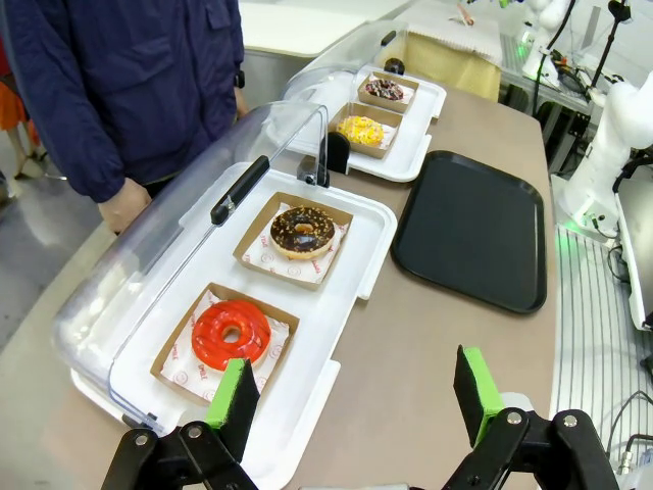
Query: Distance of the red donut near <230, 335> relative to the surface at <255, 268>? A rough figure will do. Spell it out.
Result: Eleven centimetres.
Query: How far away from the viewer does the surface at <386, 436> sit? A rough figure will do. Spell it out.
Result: Thirty-nine centimetres.
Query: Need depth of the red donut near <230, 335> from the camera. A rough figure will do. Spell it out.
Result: Forty-three centimetres.
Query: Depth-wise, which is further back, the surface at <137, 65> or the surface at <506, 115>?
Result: The surface at <506, 115>.
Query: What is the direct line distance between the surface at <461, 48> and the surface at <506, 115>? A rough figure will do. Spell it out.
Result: Forty-two centimetres.
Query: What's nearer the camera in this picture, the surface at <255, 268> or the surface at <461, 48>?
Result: The surface at <255, 268>.
